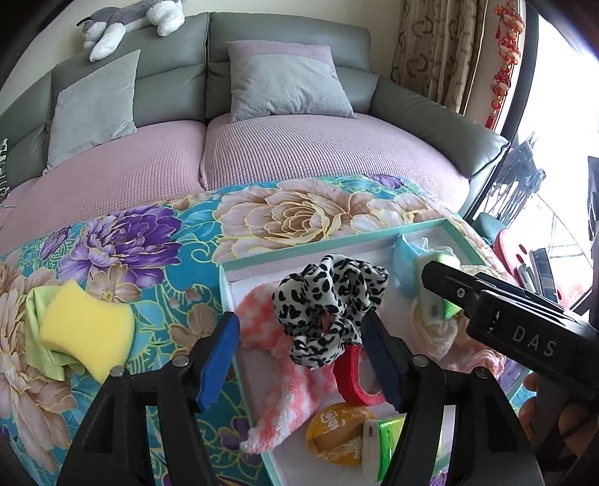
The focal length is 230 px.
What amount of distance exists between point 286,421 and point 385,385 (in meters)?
0.08

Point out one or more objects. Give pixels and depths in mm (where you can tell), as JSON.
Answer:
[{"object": "pink-and-white fuzzy cloth", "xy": [284, 378], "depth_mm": 135}, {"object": "green cloth", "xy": [33, 336]}, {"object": "floral tabletop cover", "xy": [124, 239], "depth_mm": 233}, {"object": "teal-rimmed tray", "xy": [299, 250], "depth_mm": 213}]

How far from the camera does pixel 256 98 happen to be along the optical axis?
0.54 meters

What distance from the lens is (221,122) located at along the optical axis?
2.004 ft

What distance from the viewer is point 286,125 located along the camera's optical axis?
1.737ft

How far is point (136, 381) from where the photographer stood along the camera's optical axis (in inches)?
2.37

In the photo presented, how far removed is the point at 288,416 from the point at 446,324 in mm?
139

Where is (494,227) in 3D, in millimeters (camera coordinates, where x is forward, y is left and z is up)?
(740, -872, 136)

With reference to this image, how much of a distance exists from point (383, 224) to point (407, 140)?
1.610ft

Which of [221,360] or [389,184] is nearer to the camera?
[221,360]

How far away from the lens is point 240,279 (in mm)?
211

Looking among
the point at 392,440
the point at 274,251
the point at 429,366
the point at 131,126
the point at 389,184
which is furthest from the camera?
the point at 131,126

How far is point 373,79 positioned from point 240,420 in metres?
1.25

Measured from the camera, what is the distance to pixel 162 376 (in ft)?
0.20

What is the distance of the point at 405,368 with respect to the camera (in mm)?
69

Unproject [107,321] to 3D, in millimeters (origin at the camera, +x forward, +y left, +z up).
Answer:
(137, 160, -53)

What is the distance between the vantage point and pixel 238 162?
15.96 inches

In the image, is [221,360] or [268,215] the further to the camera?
[268,215]
